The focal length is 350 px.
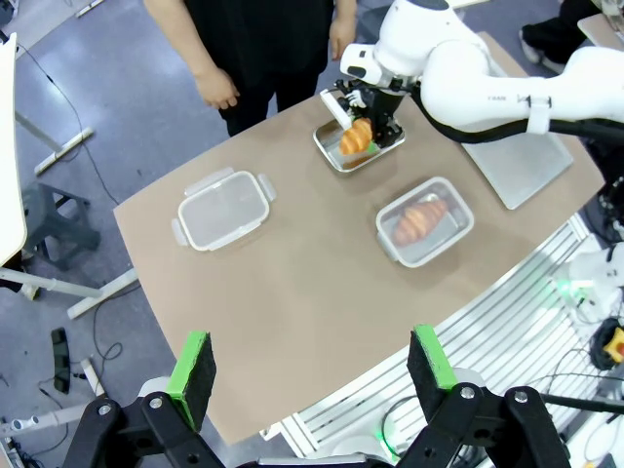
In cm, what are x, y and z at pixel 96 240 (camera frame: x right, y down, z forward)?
(-114.6, 0.5, 164.0)

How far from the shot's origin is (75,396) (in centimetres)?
146.5

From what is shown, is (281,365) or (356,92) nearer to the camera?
(356,92)

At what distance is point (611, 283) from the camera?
2.202 feet

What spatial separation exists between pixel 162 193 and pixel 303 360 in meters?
0.487

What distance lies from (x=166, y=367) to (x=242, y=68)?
136.4cm

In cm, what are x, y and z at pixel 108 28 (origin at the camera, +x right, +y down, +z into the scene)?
(-159.1, -165.1, 209.3)

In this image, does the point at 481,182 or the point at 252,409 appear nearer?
the point at 252,409

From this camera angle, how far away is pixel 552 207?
0.747 meters

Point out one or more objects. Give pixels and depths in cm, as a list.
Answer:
- table (292, 293): 70.6 cm

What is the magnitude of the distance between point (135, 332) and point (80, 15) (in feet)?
9.069

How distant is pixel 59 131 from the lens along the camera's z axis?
185.1 centimetres

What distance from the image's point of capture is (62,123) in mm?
1864

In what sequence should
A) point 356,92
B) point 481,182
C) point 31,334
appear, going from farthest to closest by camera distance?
point 31,334 → point 481,182 → point 356,92

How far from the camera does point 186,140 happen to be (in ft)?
5.908

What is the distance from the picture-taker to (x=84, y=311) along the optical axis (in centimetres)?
154.0

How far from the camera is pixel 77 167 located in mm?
1787

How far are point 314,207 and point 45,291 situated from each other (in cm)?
179.3
